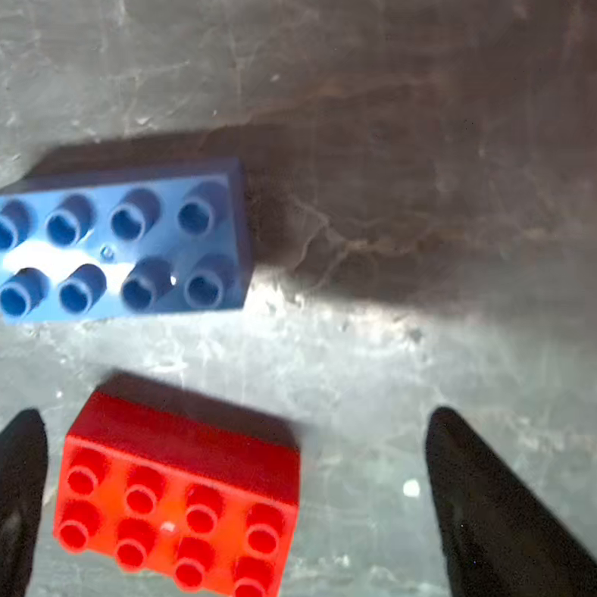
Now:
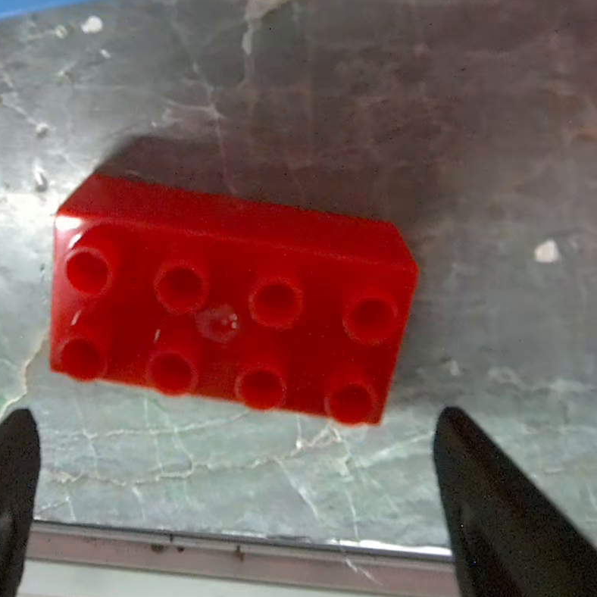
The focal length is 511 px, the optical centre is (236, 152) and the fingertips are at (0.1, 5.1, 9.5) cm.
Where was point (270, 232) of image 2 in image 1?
[202, 470]
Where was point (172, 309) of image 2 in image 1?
[133, 515]
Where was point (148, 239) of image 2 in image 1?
[121, 466]
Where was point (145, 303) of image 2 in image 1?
[116, 508]
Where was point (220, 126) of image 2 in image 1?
[183, 371]
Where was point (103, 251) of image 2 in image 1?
[91, 470]
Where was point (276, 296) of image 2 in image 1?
[200, 518]
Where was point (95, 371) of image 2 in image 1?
[80, 545]
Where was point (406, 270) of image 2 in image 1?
[289, 509]
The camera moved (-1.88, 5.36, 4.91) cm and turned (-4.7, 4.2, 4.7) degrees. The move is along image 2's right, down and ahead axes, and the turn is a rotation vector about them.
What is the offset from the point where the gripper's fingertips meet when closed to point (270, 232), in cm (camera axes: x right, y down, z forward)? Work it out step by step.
Match in image 1: (202, 470)
Lens distortion: small, but non-square pixels can throw off triangulation
Depth by eye ≈ 9.2 cm
Right of the camera = (x − centre x) × depth / focal length = (270 − 236) × 9.2 / 511 = 0.6 cm
Down from the camera = (y − centre y) × depth / focal length = (232 − 152) × 9.2 / 511 = 1.4 cm
From the fingertips = (right, down, depth) − fingertips = (0.6, 1.4, 9.2) − (0.1, 5.1, 9.5) = (0.5, -3.7, -0.3) cm
If I closed now, would that point be between the fingertips? no
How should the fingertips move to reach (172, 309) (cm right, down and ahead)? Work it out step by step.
Match in image 1: (133, 515)
Lens distortion: small, but non-square pixels can throw off triangulation
Depth by eye ≈ 8.9 cm
Right of the camera ≈ -1.1 cm
Down from the camera ≈ 2.5 cm
From the fingertips = (right, down, depth) − fingertips = (-1.1, 2.5, 8.9) − (0.1, 5.1, 9.5) = (-1.2, -2.6, -0.6) cm
If I closed now, would that point be between the fingertips? no
